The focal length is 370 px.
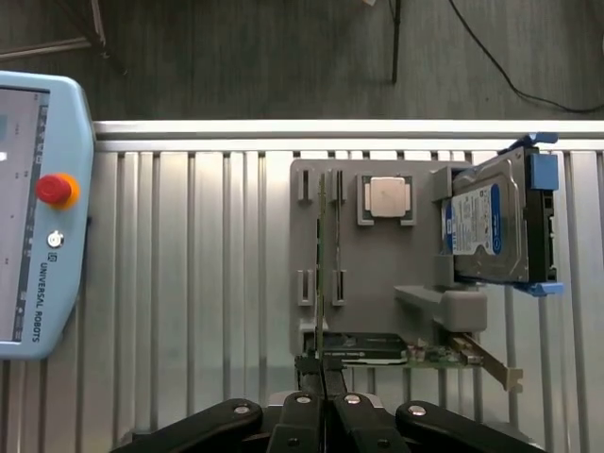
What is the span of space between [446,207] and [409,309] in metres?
0.118

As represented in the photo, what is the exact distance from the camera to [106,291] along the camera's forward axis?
16.04 inches

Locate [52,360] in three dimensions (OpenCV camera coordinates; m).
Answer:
(-0.271, 0.141, 0.400)

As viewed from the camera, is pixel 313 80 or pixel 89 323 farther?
pixel 313 80

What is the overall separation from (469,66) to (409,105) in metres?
0.275

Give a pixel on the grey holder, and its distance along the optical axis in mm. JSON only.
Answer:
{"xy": [377, 283], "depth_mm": 409}

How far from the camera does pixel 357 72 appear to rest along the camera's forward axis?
1307 millimetres

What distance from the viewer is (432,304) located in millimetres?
307

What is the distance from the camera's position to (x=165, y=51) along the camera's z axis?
128.1 centimetres

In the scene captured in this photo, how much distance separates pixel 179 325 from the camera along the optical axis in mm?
407

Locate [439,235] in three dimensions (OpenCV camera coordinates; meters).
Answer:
(0.155, 0.005, 0.416)

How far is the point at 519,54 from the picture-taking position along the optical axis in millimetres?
1347

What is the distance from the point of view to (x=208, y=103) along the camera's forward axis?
1270mm

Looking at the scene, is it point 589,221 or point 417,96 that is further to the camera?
point 417,96

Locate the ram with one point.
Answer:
(320,264)

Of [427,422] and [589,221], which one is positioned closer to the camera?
[427,422]

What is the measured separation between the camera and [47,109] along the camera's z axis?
38.7cm

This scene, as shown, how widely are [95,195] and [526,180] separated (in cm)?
42.1

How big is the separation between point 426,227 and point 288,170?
6.60 inches
